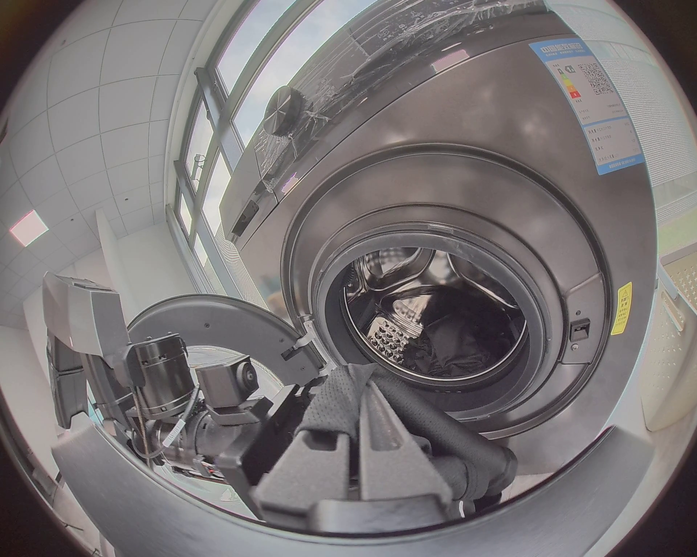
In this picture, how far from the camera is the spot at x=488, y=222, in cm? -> ~13.2 cm
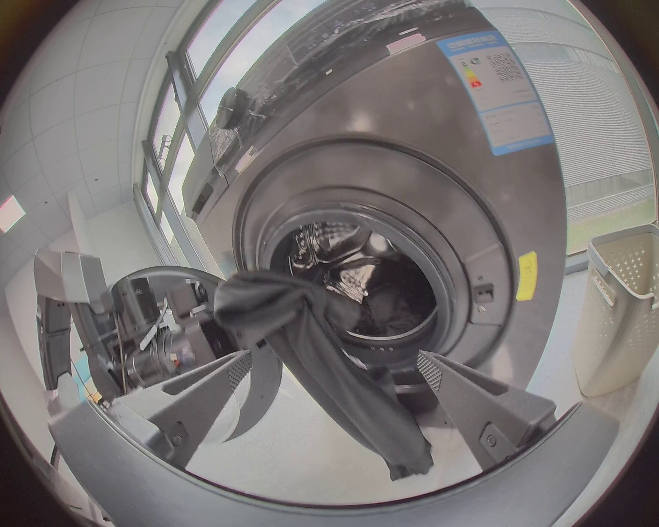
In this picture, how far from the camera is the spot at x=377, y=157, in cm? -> ~15.1 cm
